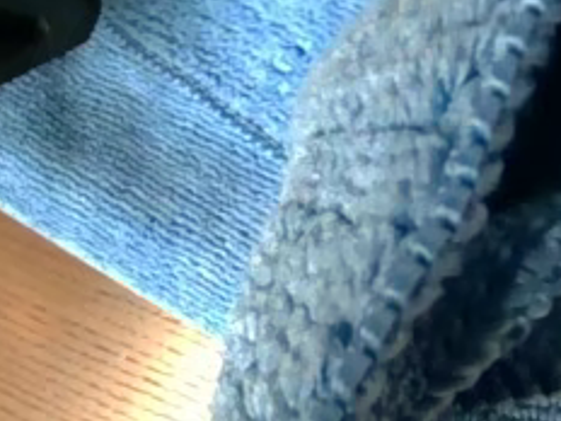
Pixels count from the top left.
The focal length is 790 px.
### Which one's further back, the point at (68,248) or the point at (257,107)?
the point at (68,248)

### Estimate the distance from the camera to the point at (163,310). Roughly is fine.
about 201 millimetres

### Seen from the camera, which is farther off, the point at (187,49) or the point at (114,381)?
the point at (114,381)

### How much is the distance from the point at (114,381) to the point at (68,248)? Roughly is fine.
about 38 millimetres

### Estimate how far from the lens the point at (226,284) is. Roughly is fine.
about 184 millimetres

